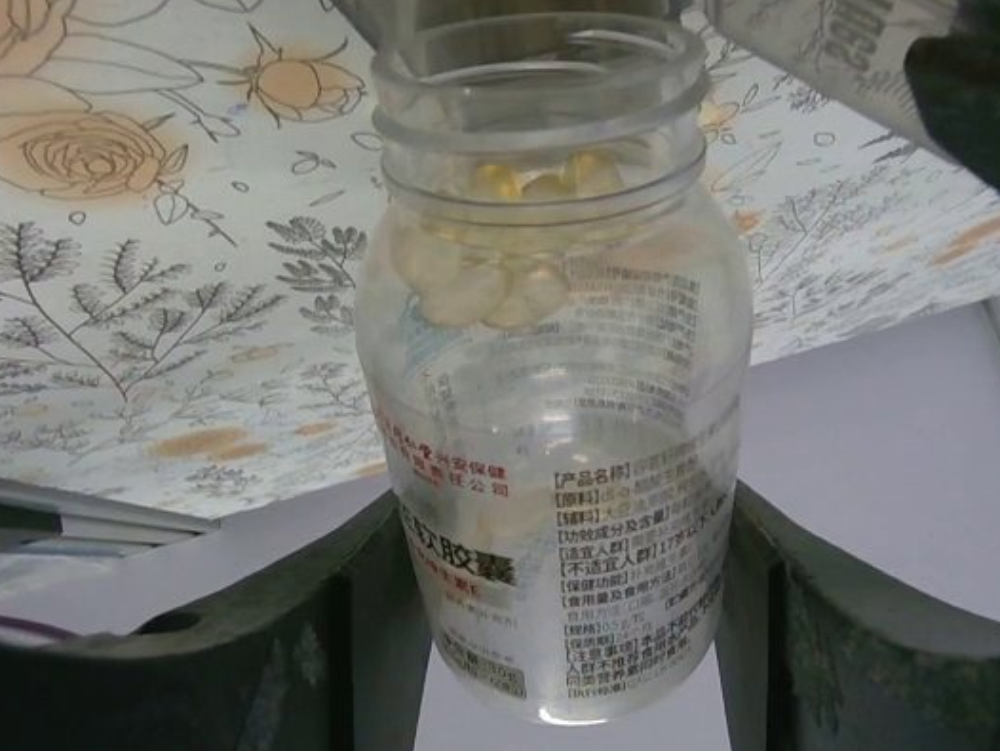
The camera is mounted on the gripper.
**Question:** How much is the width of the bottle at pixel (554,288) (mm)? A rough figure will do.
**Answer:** Roughly 44 millimetres

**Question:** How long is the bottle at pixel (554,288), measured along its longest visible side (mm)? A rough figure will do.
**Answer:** Roughly 92 millimetres

